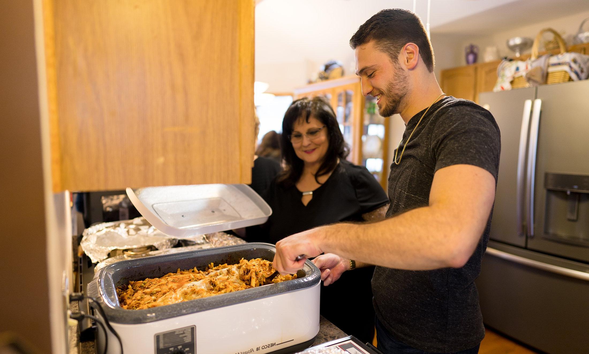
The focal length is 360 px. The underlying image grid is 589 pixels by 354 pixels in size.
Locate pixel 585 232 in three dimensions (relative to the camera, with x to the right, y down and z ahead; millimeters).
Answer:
(1835, 348, 2285)

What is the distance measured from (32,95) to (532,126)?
280cm

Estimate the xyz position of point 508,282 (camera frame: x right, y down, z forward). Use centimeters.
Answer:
(158, 78, 268)

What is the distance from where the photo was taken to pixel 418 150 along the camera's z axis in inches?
40.9

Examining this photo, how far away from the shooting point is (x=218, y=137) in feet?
2.33

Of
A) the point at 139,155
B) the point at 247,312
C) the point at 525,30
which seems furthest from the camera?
the point at 525,30

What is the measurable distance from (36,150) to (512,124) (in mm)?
2913

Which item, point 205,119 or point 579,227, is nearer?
point 205,119

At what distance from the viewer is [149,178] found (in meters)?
0.66

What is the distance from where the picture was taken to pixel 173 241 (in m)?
1.75

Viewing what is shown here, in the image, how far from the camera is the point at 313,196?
6.03 ft

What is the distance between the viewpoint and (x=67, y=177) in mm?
589

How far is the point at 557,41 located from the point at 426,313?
2865 millimetres

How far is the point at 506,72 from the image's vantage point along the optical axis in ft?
9.30

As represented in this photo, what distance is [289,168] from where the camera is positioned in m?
2.06

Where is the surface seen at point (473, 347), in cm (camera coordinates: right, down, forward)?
(55, 52, 111)

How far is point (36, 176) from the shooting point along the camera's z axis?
50 cm

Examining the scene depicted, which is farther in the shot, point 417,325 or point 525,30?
point 525,30

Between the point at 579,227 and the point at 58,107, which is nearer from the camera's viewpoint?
the point at 58,107

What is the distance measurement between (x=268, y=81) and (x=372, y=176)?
4327 millimetres

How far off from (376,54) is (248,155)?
22.3 inches

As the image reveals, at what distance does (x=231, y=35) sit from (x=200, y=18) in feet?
0.21

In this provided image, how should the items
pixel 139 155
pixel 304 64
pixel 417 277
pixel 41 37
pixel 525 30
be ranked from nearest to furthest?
pixel 41 37 < pixel 139 155 < pixel 417 277 < pixel 525 30 < pixel 304 64
